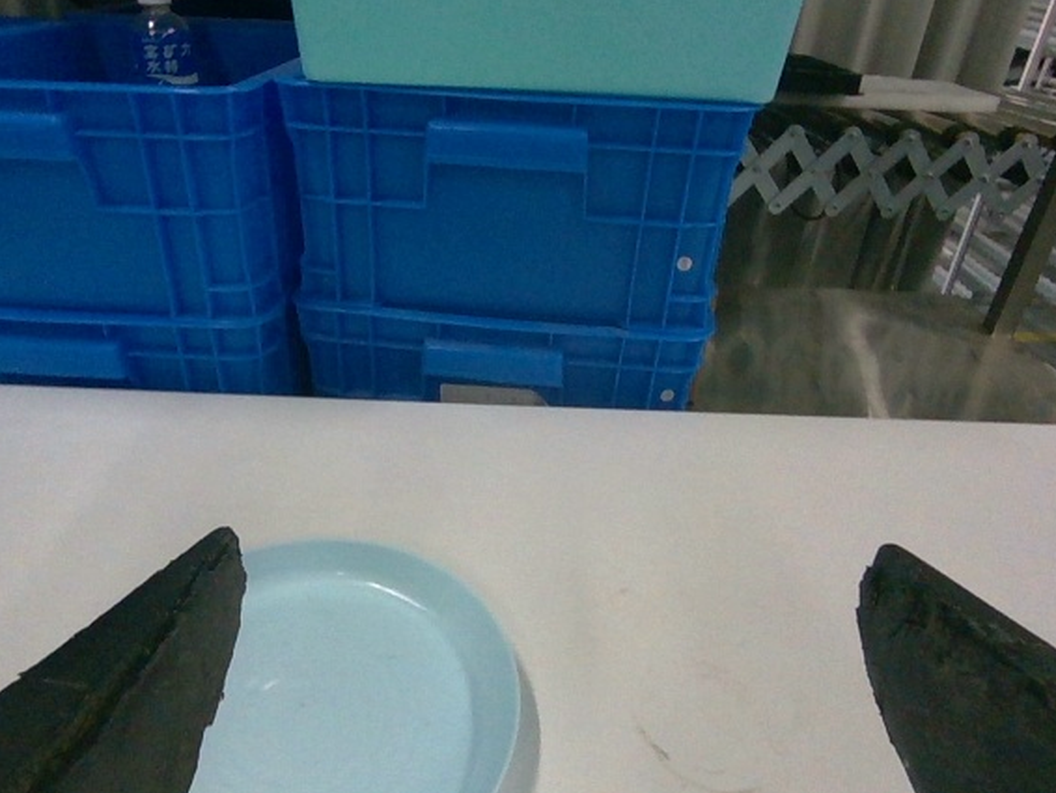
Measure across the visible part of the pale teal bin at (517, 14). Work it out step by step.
True size ≈ 29.9 cm
Edge pixels: (295, 14), (797, 14)
Size in pixels = 797 - 295 = 502 px
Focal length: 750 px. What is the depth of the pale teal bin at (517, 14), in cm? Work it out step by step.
Distance from the camera = focal length · true size / size in pixels = 750 · 29.9 / 502 = 44.7 cm
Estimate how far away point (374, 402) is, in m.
0.540
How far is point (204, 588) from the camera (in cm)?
8.5
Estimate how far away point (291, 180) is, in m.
0.540
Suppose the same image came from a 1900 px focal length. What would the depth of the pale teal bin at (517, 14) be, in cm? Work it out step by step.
Distance from the camera = focal length · true size / size in pixels = 1900 · 29.9 / 502 = 113.2 cm
